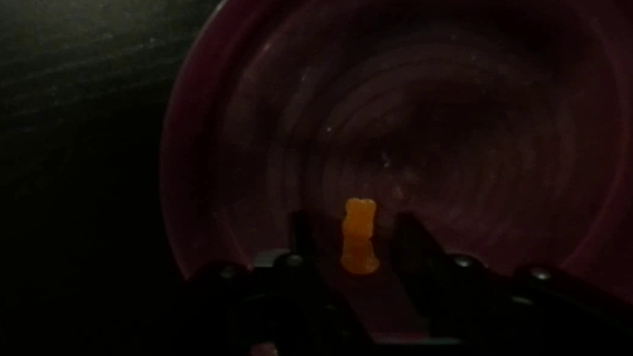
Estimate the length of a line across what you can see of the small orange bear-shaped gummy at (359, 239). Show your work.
Real size ≈ 3.0 cm
Edge pixels: (359, 198), (359, 275)
Size in pixels = 275 - 198 = 77 px
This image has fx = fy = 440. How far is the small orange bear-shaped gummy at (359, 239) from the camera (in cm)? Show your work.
Depth = focal length * real size / size in pixels = 440 * 3.0 / 77 = 17.1 cm
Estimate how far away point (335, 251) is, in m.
0.179
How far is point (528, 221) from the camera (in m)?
0.171
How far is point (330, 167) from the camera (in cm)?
16.6
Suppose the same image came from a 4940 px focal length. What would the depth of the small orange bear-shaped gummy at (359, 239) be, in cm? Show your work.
Depth = focal length * real size / size in pixels = 4940 * 3.0 / 77 = 192.5 cm
